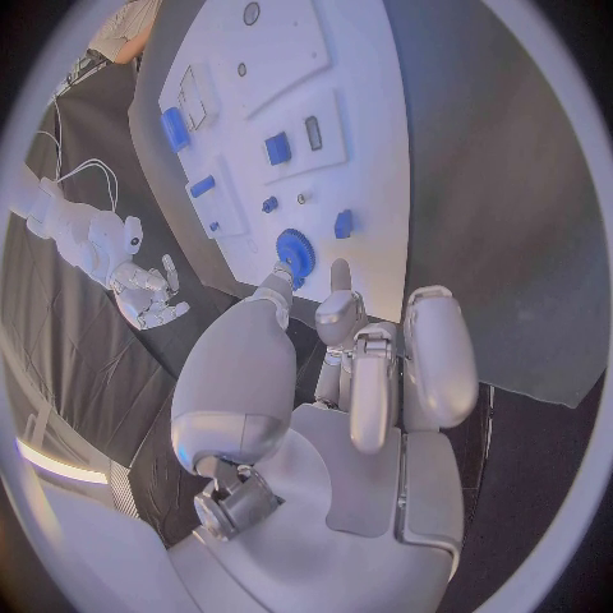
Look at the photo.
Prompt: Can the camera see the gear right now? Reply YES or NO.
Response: YES

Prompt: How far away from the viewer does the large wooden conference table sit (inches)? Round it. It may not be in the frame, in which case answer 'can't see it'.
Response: can't see it

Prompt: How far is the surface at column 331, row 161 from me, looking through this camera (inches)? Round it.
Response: 5 in

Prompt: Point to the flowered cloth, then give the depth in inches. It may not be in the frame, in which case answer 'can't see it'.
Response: can't see it

